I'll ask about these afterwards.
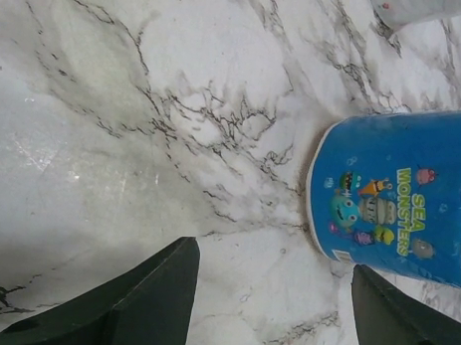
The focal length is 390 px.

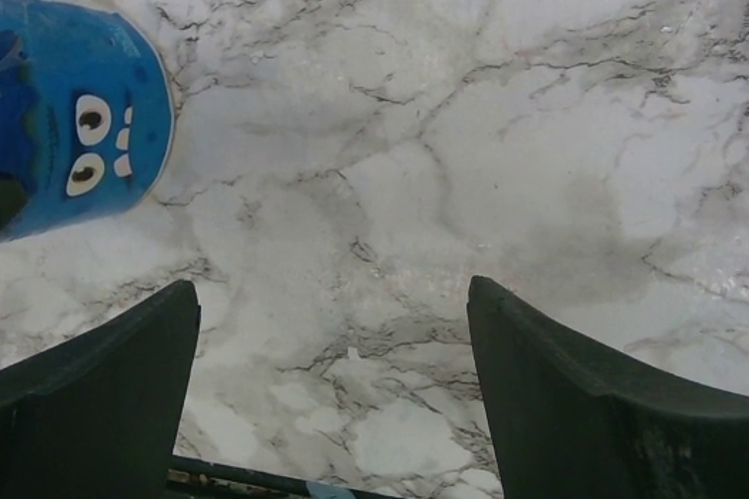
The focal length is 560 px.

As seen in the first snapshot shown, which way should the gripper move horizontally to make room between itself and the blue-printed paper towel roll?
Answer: left
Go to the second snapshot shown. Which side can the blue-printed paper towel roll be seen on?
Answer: left
